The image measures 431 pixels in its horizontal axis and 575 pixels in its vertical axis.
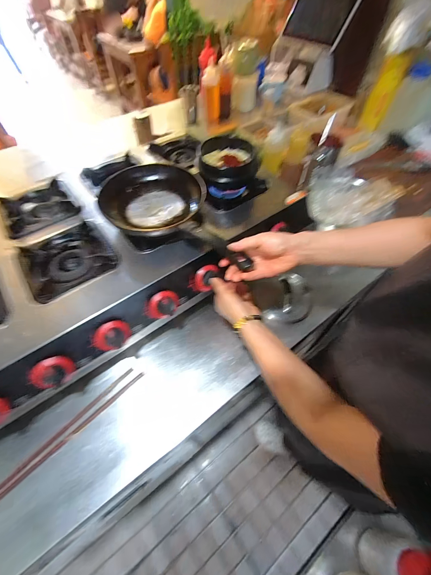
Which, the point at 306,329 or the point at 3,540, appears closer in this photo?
the point at 3,540

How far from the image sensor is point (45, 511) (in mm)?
410

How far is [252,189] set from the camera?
670mm

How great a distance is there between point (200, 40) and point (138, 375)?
107.74 inches

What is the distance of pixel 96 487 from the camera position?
429mm

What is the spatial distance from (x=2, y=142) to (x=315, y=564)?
3.013m

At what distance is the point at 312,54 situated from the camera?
109.2 centimetres

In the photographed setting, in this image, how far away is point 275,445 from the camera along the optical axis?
43.06 inches

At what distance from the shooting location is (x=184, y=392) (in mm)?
523

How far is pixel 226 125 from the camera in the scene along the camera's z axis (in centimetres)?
100.2

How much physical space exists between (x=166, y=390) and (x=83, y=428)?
0.536ft

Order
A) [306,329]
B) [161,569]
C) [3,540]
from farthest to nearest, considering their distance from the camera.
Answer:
1. [161,569]
2. [306,329]
3. [3,540]

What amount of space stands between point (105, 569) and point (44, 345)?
1.048m

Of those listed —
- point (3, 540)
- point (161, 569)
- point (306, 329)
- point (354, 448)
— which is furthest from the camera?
point (161, 569)

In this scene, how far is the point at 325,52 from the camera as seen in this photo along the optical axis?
105.7cm

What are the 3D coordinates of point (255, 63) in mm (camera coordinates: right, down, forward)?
(172, -970, 1083)

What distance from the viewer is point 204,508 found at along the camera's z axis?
1016mm

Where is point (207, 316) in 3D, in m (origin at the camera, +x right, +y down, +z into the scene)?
(-0.020, 0.072, 0.617)

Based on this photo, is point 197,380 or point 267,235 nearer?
point 267,235

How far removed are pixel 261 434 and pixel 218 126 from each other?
1.324 m

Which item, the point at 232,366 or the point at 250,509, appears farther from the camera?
the point at 250,509

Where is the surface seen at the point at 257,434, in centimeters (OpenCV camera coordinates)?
(18.9, 66.6, 113.2)

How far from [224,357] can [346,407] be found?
293mm
